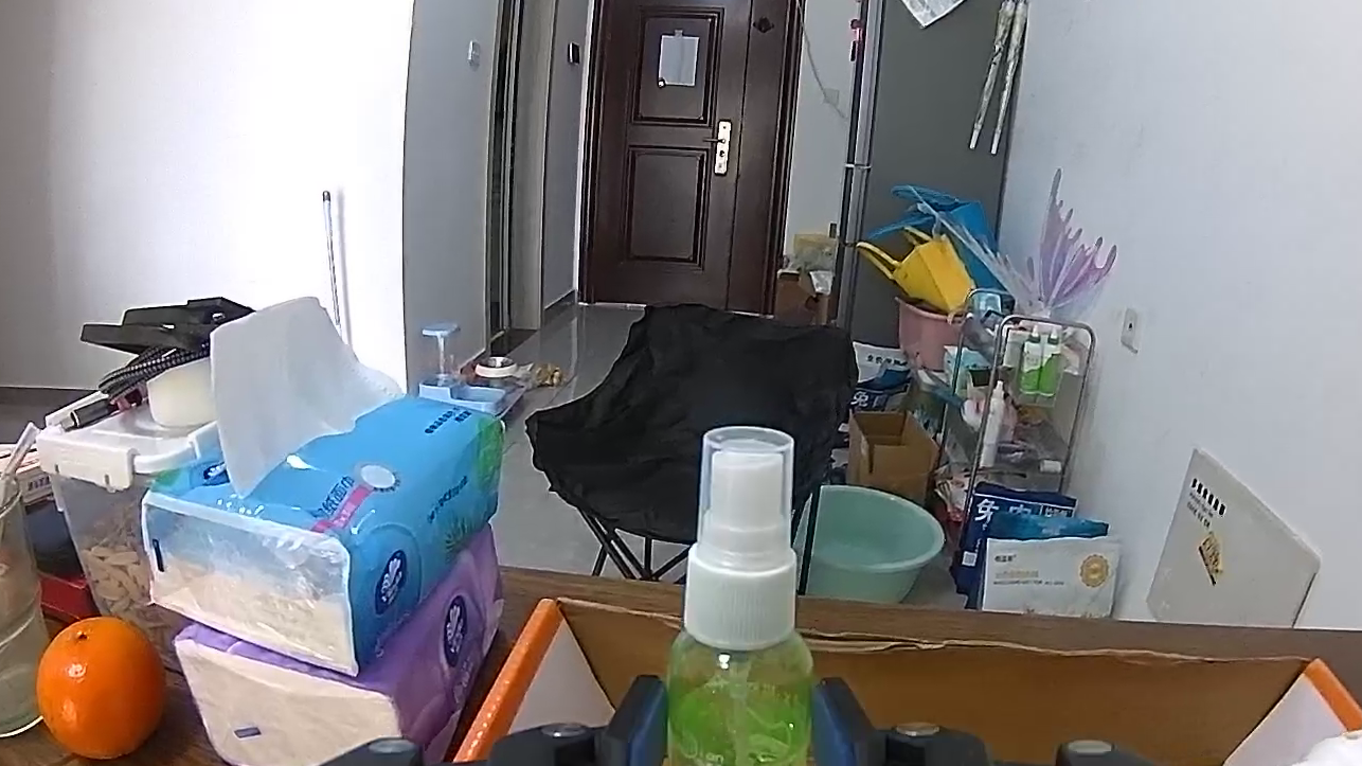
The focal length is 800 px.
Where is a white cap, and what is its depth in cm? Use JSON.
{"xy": [744, 575], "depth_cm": 14.3}
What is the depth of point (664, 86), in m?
3.945
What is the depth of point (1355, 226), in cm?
80.6
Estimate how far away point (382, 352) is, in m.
2.413
